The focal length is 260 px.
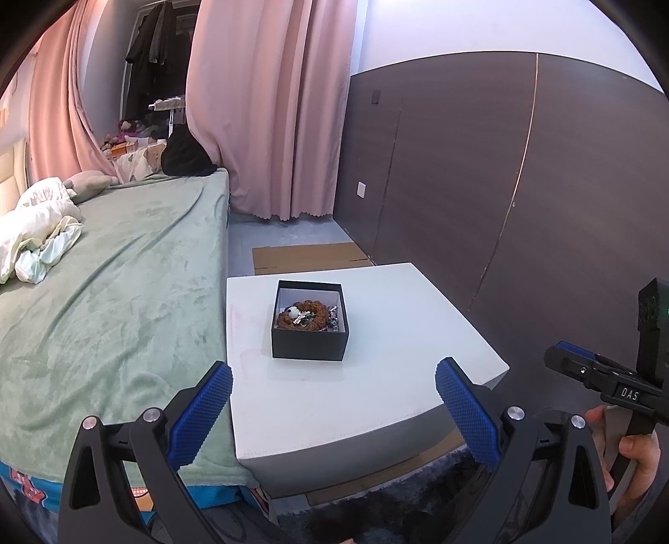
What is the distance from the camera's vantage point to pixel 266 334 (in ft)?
1.30

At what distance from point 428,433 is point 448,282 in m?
0.70

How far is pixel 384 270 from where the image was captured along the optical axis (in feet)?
1.99

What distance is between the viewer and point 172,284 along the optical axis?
461 mm

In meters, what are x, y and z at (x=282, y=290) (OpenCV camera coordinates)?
(-0.087, 0.007, 0.429)

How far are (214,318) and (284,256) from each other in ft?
3.72

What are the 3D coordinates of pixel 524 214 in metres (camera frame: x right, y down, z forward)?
(0.577, -0.220, 0.601)

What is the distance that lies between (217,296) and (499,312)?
83.5cm

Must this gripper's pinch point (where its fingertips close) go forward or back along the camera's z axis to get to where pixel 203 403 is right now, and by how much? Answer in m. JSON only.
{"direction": "back", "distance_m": 0.051}

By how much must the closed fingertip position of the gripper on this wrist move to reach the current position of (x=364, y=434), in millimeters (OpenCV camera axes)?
(37, 148, 147)

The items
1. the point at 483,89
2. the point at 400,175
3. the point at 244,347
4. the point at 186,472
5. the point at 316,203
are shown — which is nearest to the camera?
the point at 186,472

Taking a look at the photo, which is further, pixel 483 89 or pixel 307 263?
pixel 307 263

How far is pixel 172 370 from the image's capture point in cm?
30.5

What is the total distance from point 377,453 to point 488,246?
0.73m

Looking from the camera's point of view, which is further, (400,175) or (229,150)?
(229,150)

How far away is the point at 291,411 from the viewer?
29.1 cm

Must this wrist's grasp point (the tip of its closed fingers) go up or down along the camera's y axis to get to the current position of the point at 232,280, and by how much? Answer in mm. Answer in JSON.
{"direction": "up", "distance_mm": 47}

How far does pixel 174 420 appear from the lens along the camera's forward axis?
6.4 cm

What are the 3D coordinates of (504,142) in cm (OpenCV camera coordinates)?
(55.3, -46.7, 59.7)

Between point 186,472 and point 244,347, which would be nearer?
point 186,472

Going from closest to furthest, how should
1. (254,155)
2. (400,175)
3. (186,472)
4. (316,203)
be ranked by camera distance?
(186,472) < (400,175) < (254,155) < (316,203)

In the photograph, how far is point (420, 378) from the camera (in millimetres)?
353

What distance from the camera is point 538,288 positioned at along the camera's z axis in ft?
1.92

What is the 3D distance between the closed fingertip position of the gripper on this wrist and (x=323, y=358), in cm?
24.7

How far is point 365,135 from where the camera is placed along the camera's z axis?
1.42 metres

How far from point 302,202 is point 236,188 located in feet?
1.67

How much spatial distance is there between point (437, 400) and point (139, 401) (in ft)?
1.37
